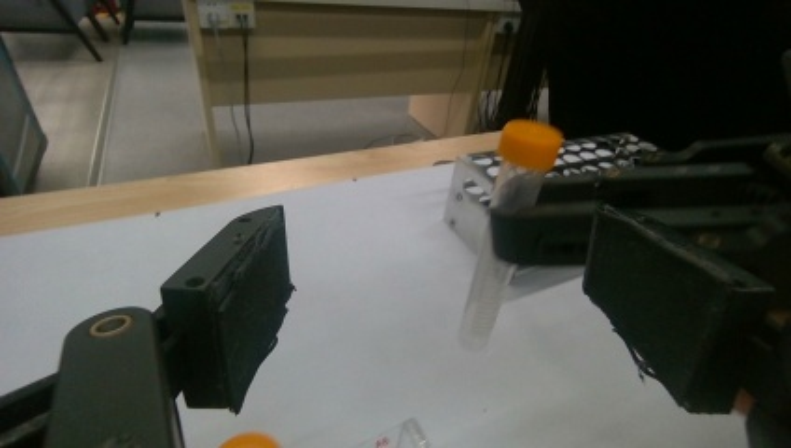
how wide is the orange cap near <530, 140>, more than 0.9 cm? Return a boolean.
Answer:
true
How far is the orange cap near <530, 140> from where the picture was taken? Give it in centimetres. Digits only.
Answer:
14.1
